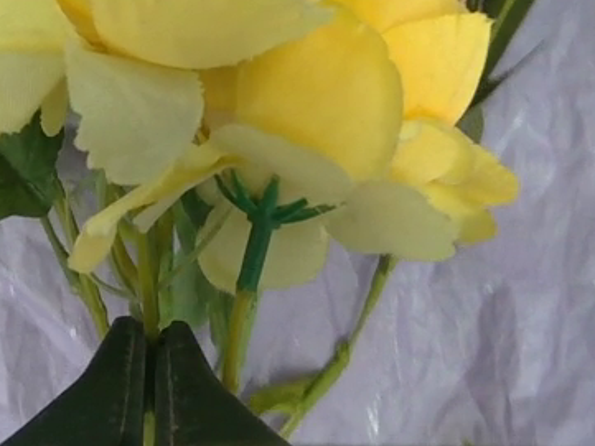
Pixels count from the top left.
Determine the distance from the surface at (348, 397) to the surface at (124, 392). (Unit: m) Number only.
0.122

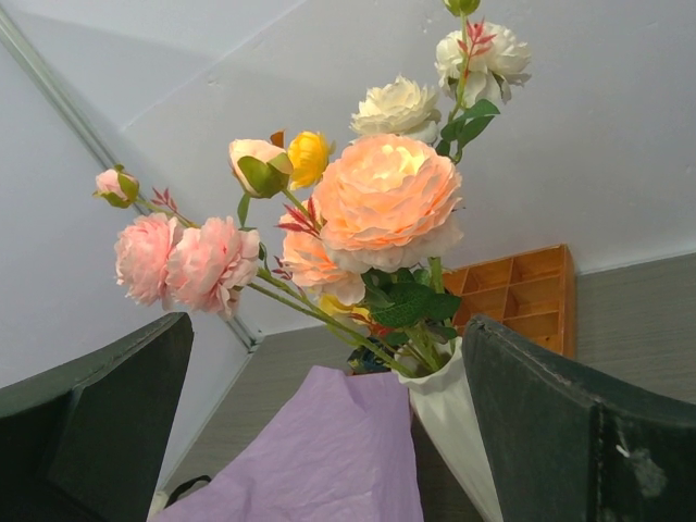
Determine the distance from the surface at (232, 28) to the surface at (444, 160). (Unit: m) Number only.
0.697

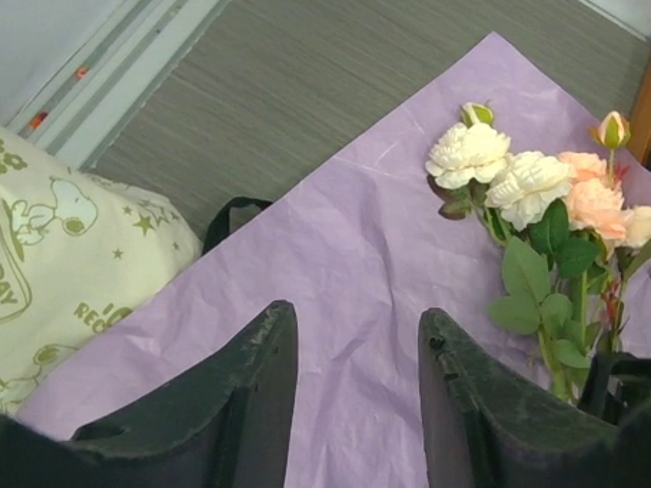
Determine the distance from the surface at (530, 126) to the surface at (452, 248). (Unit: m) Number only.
0.154

